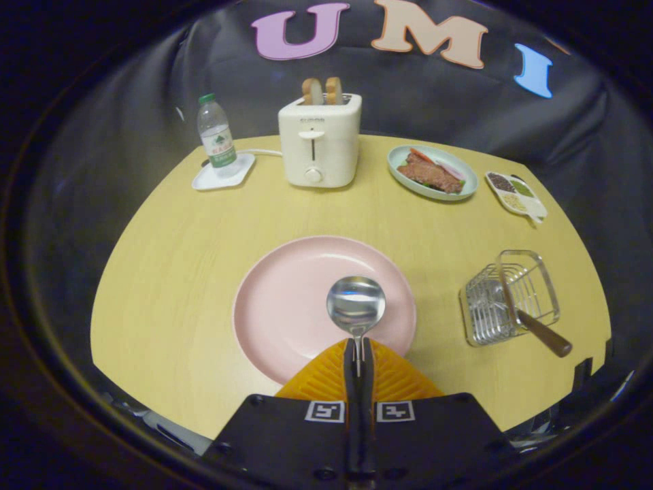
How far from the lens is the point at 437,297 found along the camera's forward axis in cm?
26.1

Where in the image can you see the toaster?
(320,139)

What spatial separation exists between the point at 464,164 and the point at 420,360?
504 mm

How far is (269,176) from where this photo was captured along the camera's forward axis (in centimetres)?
42.8

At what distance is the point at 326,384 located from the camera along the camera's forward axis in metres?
0.09

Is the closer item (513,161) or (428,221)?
(428,221)

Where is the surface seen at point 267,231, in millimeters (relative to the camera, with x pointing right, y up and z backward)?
(-92, 25, -337)

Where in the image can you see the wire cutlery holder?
(511,297)

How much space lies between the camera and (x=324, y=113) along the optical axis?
0.871 ft

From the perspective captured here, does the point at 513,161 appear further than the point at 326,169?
Yes

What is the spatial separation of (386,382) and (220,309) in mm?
242

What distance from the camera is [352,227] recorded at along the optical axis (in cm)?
34.0

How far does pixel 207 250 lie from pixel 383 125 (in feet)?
2.23

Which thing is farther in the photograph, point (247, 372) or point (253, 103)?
point (253, 103)

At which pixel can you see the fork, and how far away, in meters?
[534,320], 0.117 meters

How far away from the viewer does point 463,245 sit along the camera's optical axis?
0.32 m

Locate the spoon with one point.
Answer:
(356, 304)

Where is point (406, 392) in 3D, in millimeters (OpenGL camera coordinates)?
(32, -74, -72)

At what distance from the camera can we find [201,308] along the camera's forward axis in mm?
258

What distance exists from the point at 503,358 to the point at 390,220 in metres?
0.30

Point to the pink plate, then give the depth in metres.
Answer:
[283, 306], 0.251 metres

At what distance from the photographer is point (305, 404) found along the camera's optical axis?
63 mm
